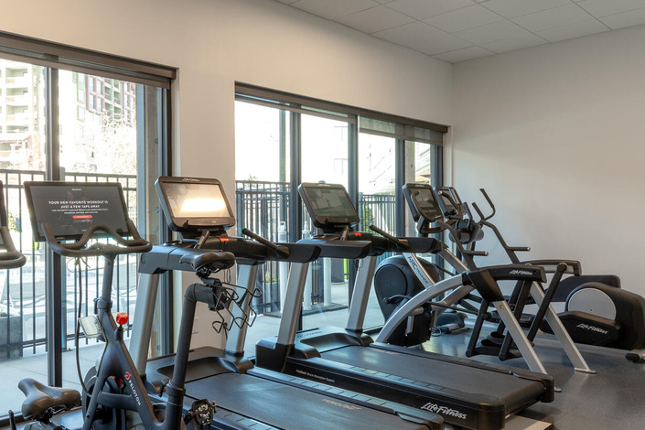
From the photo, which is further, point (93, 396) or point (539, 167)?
point (539, 167)

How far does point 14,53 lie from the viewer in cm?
335

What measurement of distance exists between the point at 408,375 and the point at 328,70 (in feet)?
9.79

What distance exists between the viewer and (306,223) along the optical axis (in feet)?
18.4

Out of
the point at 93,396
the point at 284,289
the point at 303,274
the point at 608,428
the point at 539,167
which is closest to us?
the point at 93,396

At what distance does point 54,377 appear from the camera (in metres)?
3.40

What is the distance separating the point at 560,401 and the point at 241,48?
136 inches

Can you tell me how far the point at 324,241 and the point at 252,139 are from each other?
54.5 inches

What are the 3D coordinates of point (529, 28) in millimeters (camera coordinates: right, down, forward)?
(2059, -1865, 6023)

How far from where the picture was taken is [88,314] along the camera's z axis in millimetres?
3921

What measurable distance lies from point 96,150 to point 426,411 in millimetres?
2688

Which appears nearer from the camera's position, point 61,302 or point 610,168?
point 61,302

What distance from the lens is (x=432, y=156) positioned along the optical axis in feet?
23.9

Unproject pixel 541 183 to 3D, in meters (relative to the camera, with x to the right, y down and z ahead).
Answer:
(2.41, -0.35, 6.63)

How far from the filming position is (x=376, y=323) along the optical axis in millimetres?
6373

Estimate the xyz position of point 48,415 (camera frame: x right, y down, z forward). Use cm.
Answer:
(-90, 66, 183)

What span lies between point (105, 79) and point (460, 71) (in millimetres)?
4719

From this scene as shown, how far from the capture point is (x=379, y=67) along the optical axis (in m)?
6.18

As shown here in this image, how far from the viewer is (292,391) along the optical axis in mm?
3374

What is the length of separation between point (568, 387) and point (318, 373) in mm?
1772

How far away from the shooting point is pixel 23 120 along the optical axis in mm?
3469

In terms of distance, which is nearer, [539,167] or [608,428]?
[608,428]

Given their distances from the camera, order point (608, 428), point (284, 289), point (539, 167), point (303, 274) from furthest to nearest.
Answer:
point (539, 167)
point (284, 289)
point (303, 274)
point (608, 428)
